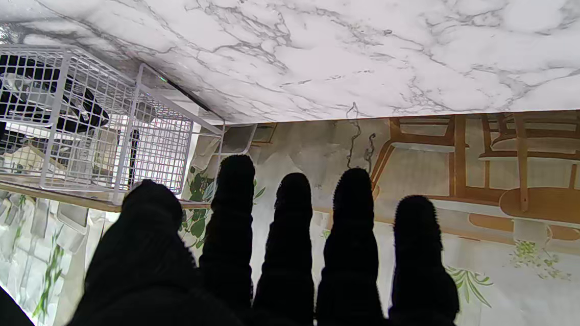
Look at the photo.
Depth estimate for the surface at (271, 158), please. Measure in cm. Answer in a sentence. Seen from the camera, the surface at (271, 158) lies at a depth of 83.0 centimetres.
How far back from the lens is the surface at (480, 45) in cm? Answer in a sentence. From the lens, the surface at (480, 45) is about 21.4 centimetres away.
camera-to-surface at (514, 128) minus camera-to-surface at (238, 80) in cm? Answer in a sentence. The extra depth of the surface at (514, 128) over the surface at (238, 80) is 18.8 centimetres.
